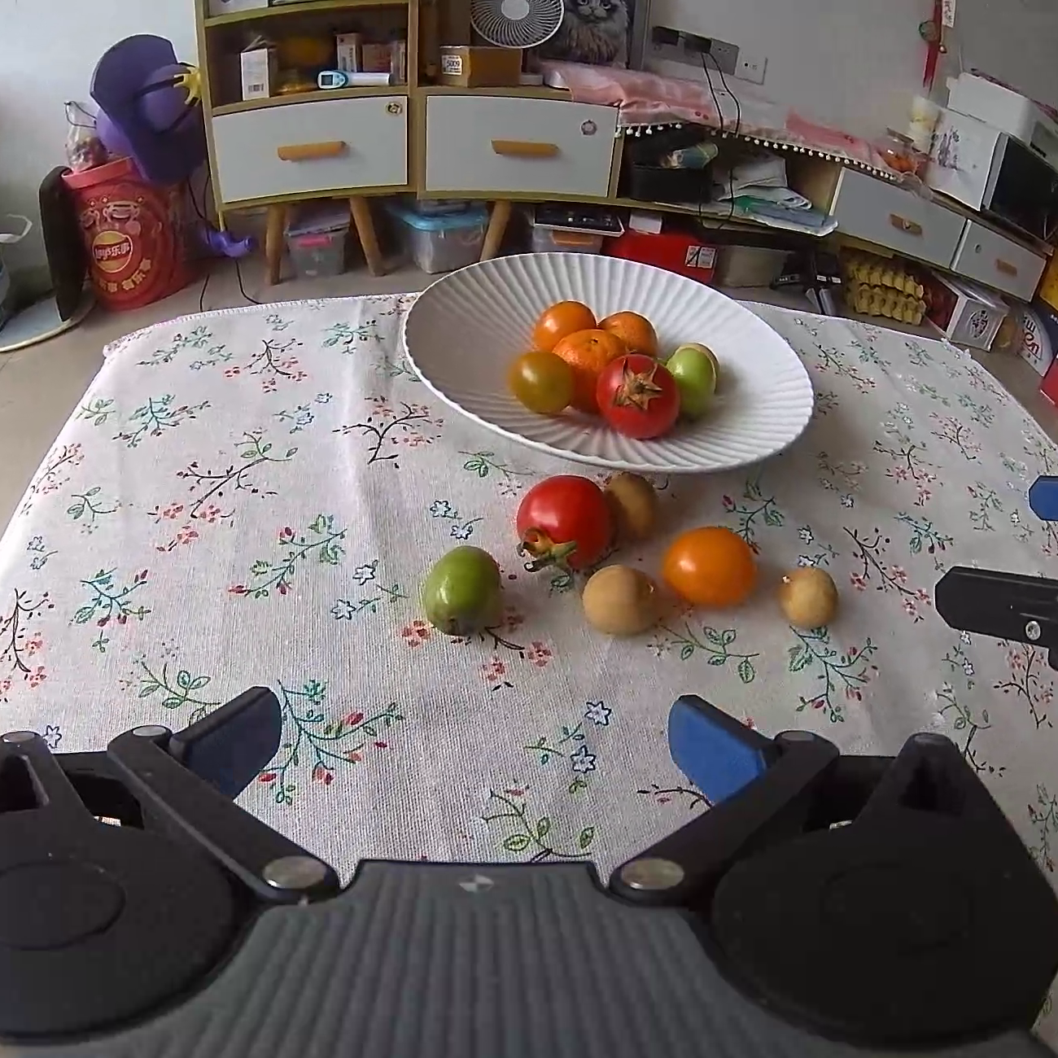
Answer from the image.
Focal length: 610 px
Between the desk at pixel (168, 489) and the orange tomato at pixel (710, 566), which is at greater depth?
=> the desk
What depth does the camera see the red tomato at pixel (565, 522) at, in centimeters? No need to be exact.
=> 22 cm
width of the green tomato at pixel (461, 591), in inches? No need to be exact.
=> 1 in
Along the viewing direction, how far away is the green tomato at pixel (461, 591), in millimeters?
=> 207 mm
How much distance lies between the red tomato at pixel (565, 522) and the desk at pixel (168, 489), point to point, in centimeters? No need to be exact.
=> 19 cm
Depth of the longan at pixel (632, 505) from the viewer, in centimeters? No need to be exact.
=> 24 cm
